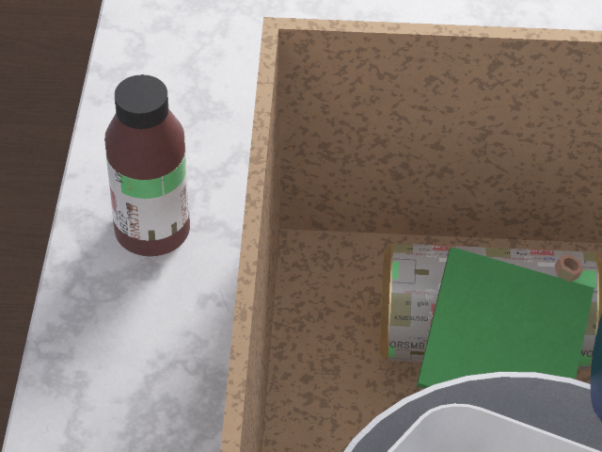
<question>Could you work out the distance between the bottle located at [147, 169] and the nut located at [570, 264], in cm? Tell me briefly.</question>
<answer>They're about 24.4 cm apart.</answer>
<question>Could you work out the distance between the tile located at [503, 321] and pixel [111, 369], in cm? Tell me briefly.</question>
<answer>They're about 22.9 cm apart.</answer>
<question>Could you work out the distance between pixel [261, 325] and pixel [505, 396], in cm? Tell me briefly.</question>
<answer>They're about 13.2 cm apart.</answer>
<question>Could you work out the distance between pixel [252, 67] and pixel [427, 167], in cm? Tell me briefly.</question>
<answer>They're about 18.8 cm apart.</answer>
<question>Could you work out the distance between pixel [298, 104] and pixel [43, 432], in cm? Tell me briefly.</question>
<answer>They're about 23.1 cm apart.</answer>
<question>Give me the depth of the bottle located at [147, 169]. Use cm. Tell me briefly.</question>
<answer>Close to 115.7 cm.</answer>
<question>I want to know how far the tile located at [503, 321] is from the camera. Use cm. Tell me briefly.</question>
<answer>109.4 cm.</answer>
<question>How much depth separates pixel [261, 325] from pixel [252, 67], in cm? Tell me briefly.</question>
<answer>26.1 cm farther.</answer>
